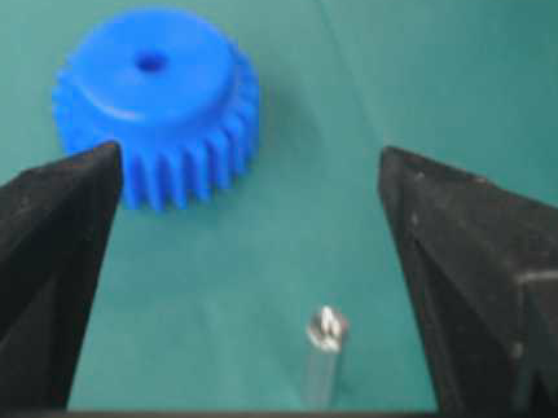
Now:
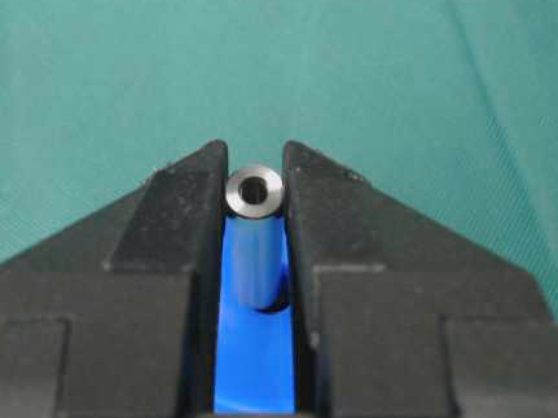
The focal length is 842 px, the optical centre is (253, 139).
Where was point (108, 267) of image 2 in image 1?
on the gripper
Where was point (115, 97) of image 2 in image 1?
out of view
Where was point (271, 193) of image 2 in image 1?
moved
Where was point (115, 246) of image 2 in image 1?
on the gripper
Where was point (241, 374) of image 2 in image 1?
[131, 97]
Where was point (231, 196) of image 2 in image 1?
moved
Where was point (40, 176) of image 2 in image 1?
[1, 42]
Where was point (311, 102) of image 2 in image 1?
out of view
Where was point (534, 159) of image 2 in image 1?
[350, 28]
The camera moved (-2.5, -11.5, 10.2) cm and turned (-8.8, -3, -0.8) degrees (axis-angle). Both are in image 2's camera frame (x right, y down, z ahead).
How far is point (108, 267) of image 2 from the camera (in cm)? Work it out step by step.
In image 1: it moves with the camera, so can't triangulate
Estimated depth ≈ 9.6 cm
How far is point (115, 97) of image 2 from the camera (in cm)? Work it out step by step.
In image 1: out of view, so can't triangulate
Estimated depth ≈ 28.5 cm
